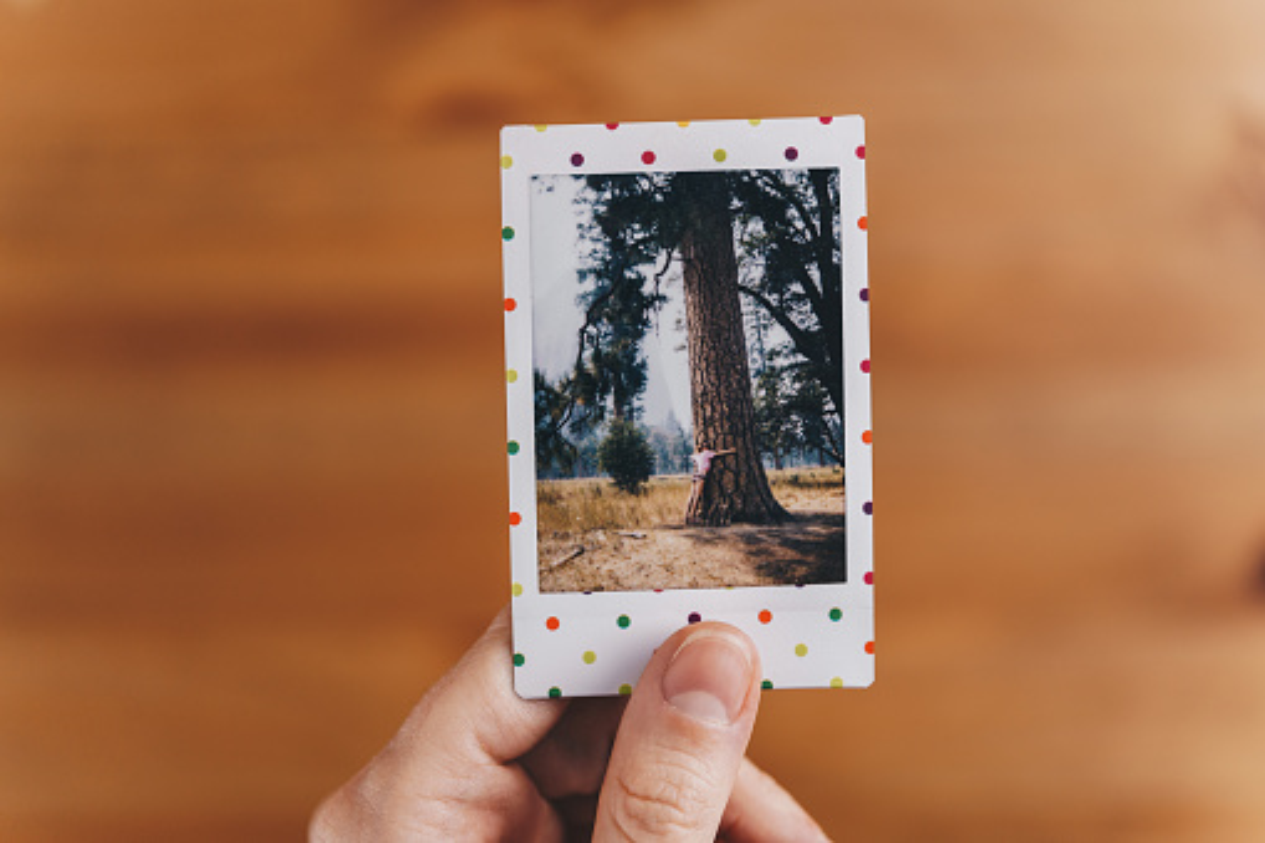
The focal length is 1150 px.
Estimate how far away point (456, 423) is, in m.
0.218
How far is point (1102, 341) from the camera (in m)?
0.223
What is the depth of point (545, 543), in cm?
17.3
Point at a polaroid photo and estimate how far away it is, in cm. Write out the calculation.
Position in the image: (689, 396)
Edge pixels: (630, 690), (684, 123)
Size in the image = sqrt((684 - 630)^2 + (690 - 123)^2) = 570 px
Physical size: about 8.6 cm
Depth = focal length * physical size / size in the image = 1150 * 8.6 / 570 = 17.4 cm
